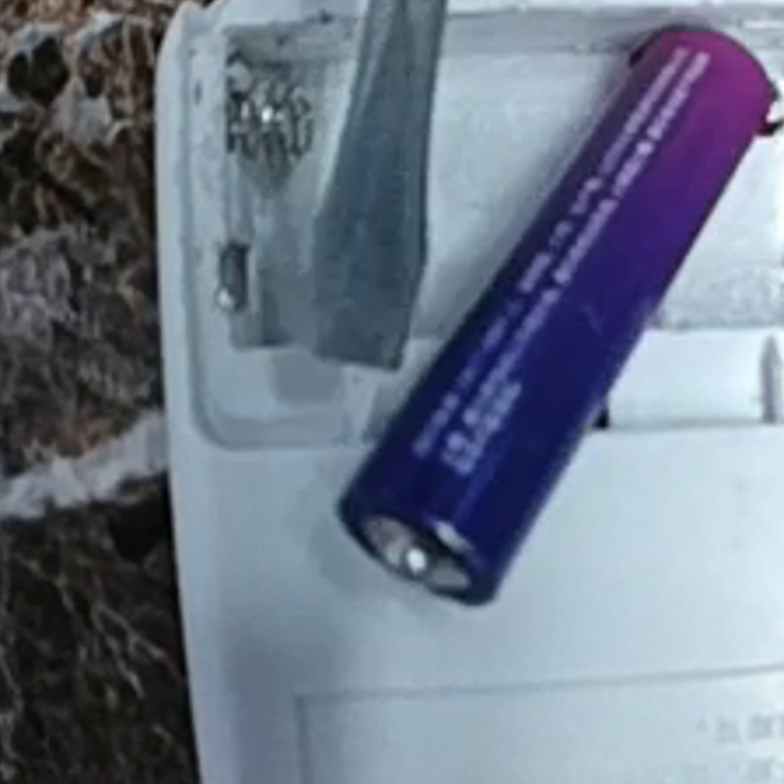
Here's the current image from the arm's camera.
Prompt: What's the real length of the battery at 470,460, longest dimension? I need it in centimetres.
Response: around 4.1 centimetres

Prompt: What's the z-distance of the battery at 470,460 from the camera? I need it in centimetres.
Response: around 7.2 centimetres

